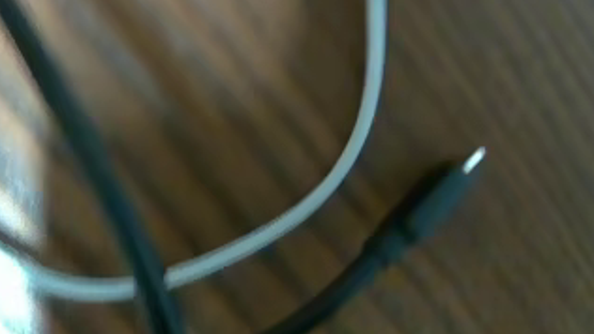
A string stretched from the spot at pixel (x=474, y=306) to the spot at pixel (x=311, y=29) would measure 7.2 centimeters.
Checking the spot at pixel (x=502, y=216) against the spot at pixel (x=125, y=235), the one with less depth is the spot at pixel (x=125, y=235).
The camera is separated from the spot at pixel (x=72, y=122) by 11.3 centimeters.
From the lens, the spot at pixel (x=311, y=29) is about 12.4 centimeters away.
Measured from the camera, the spot at pixel (x=527, y=196) is 14.1 centimeters away.
From the lens, the spot at pixel (x=171, y=119) is about 11.8 centimeters away.
As far as I can tell, the spot at pixel (x=474, y=306) is 14.0 centimeters from the camera.
